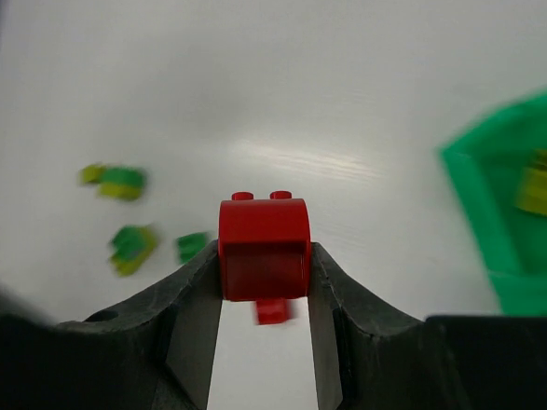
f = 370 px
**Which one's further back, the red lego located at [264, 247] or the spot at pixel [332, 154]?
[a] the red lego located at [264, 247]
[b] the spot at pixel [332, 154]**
b

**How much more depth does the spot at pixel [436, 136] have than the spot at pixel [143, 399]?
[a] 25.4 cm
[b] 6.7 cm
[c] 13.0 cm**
a

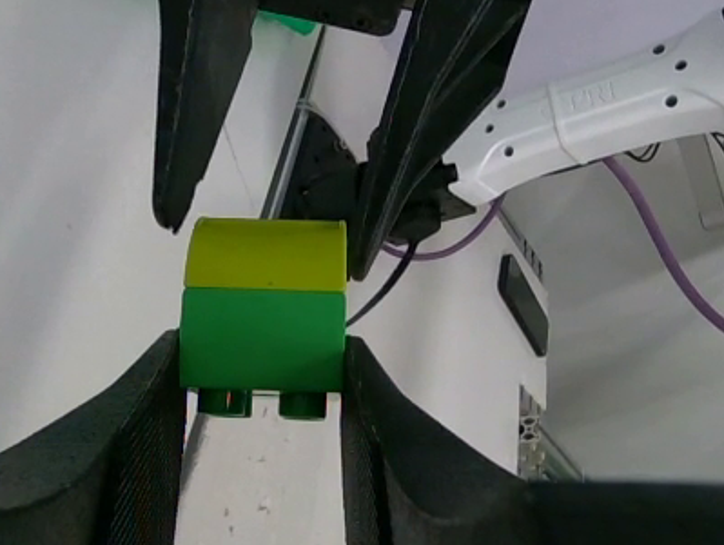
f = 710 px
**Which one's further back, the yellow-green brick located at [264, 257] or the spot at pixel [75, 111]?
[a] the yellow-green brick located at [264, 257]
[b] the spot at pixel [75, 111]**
b

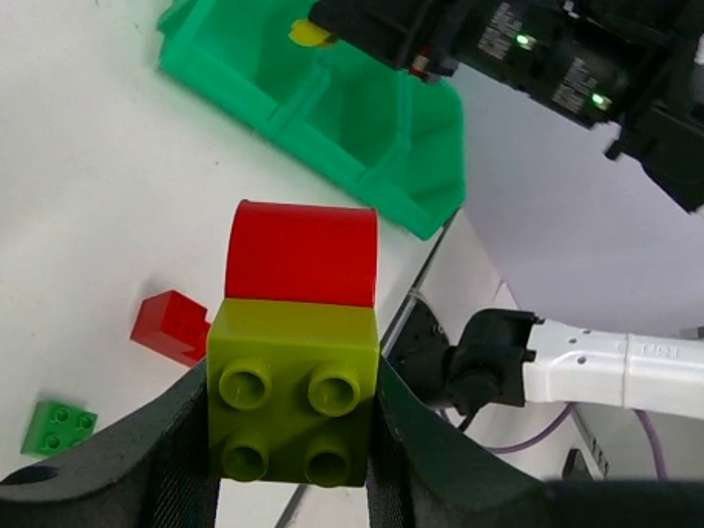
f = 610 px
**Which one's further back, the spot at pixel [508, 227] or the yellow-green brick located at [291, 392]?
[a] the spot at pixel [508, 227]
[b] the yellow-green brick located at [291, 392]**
a

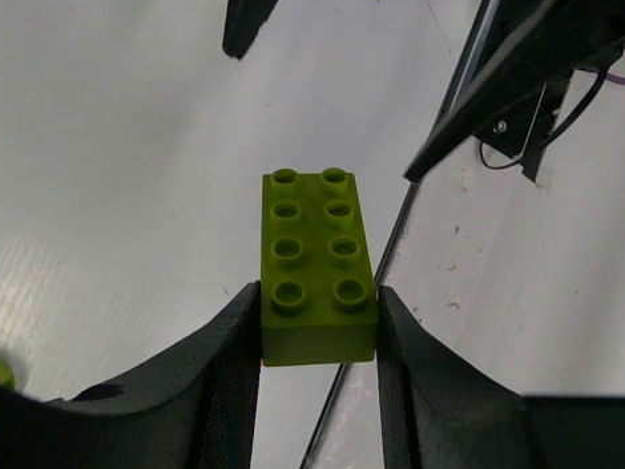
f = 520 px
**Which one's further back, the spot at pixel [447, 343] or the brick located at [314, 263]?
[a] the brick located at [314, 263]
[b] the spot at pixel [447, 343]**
b

